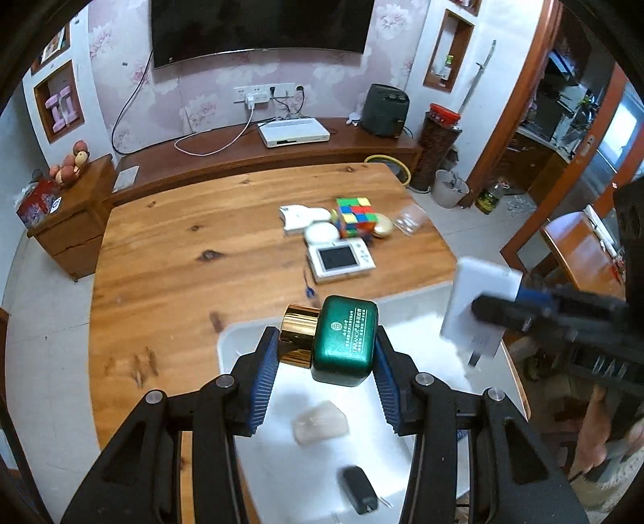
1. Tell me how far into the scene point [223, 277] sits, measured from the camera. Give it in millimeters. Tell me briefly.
Close to 334 mm.
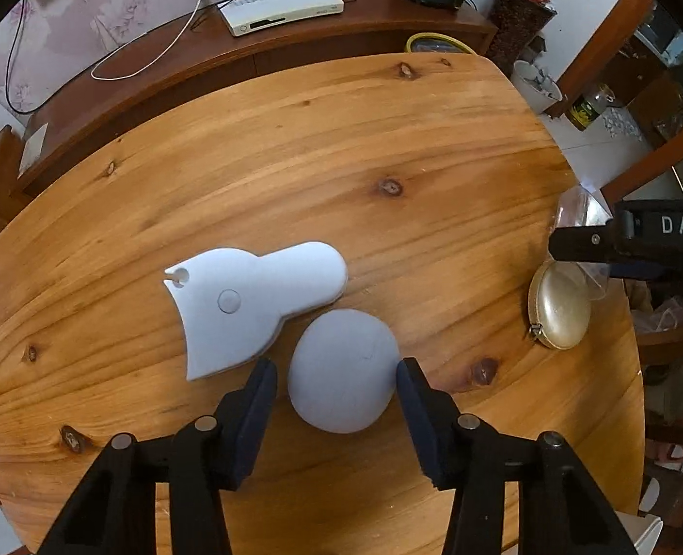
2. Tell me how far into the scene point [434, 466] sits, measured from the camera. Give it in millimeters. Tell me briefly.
Close to 61 mm.
